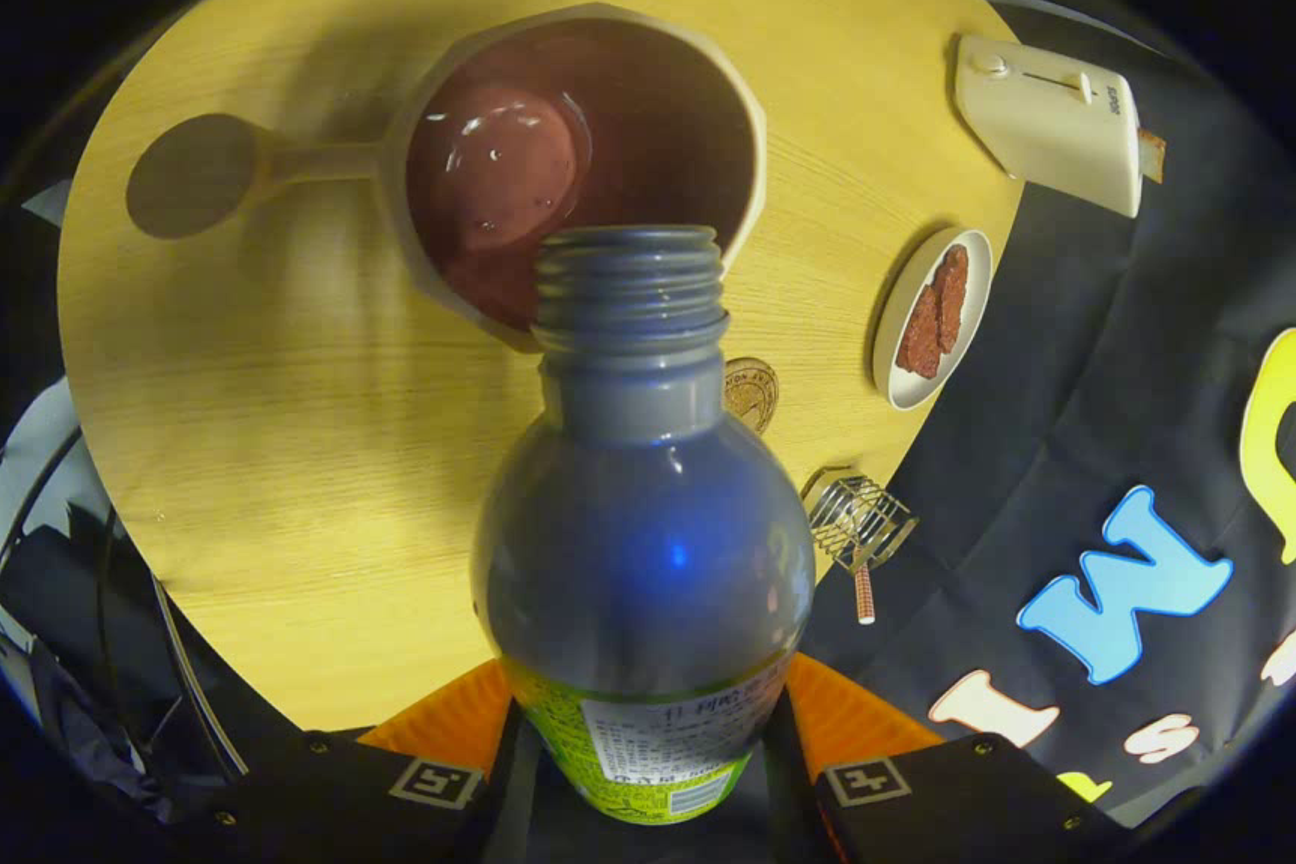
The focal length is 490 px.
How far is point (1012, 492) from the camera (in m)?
0.622
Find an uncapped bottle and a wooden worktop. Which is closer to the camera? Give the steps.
Uncapped bottle: pixel (642, 543), depth ≈ 7.0 cm
Wooden worktop: pixel (257, 468), depth ≈ 18.7 cm
Depths: 7.0 < 18.7
Closer: uncapped bottle
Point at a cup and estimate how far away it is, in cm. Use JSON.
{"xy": [587, 152], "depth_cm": 16.0}
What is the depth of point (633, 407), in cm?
7.1
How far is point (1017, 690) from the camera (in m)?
0.620
